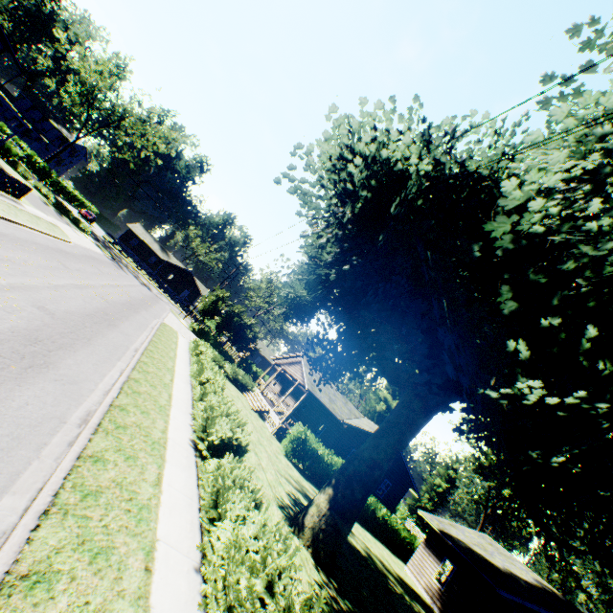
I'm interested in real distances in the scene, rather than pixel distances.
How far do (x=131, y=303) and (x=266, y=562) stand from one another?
873 inches

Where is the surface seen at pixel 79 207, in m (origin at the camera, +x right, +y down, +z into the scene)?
(-45.90, -20.00, 61.84)

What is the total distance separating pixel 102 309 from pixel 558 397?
18232 millimetres

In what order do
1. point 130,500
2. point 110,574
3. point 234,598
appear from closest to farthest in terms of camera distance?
point 110,574
point 234,598
point 130,500

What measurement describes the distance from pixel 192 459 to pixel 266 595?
16.7 feet

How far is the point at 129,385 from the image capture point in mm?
10203

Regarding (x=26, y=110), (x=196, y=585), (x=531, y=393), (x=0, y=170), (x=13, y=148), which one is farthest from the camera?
(x=26, y=110)

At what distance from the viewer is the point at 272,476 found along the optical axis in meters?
14.9

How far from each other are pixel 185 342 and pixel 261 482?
17427 millimetres

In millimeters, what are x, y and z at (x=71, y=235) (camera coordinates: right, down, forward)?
(-20654, -6268, 26922)

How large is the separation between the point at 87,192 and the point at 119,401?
92520 millimetres

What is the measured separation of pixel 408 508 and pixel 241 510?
208 ft

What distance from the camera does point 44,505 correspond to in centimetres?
441

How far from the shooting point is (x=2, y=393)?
5.70 metres

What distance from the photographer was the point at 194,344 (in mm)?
25078

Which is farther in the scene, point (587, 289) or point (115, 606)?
point (587, 289)

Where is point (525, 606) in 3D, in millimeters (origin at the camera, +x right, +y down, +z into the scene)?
(8530, 11703, 11945)

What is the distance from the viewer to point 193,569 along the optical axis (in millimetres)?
5680

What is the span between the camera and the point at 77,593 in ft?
12.5

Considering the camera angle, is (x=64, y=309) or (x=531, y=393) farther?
(x=64, y=309)

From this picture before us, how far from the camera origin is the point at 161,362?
1562cm

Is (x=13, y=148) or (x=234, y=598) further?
(x=13, y=148)

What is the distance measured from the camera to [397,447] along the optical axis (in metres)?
12.0
